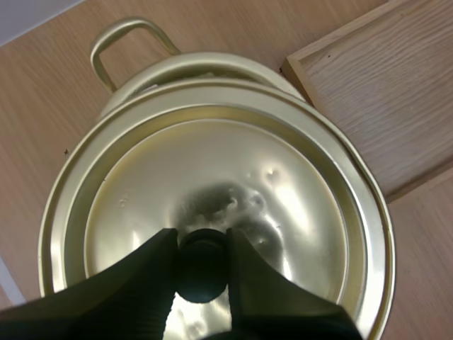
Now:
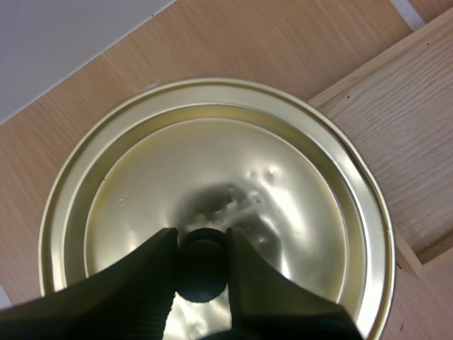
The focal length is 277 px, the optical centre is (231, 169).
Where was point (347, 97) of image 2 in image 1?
[328, 56]
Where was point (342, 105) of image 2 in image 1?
[323, 63]
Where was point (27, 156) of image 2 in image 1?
[14, 89]
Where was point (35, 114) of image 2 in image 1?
[23, 47]
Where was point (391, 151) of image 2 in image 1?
[363, 109]
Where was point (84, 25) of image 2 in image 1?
out of view
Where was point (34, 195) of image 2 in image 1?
[19, 129]
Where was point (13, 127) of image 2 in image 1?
out of view
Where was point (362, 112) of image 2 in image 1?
[339, 70]
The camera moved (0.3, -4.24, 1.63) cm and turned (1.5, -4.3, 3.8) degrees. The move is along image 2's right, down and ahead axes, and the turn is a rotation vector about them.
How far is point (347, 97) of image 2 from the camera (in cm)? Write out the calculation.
In image 1: (328, 56)
Lens distortion: small
Without the rotation = (328, 56) rotated by (-1.5, 4.3, -3.8) degrees = (343, 54)
Shift in y = 54 - 97 = -43 px
Pixels from centre = 54 - 169 = -115 px
Depth = (focal length * move down - pixels from centre * move ahead) / shift = (277 * (-4.24) - (-115) * 1.63) / (-43) = (-1174.48 - (-187.45)) / (-43) = -987.03 / (-43) = 23.0 cm
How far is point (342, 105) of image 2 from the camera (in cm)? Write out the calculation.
In image 1: (323, 63)
Lens distortion: small
Without the rotation = (323, 63) rotated by (-1.5, 4.3, -3.8) degrees = (338, 62)
Shift in y = 62 - 105 = -43 px
Pixels from centre = 62 - 169 = -107 px
Depth = (focal length * move down - pixels from centre * move ahead) / shift = (277 * (-4.24) - (-107) * 1.63) / (-43) = (-1174.48 - (-174.41)) / (-43) = -1000.07 / (-43) = 23.3 cm
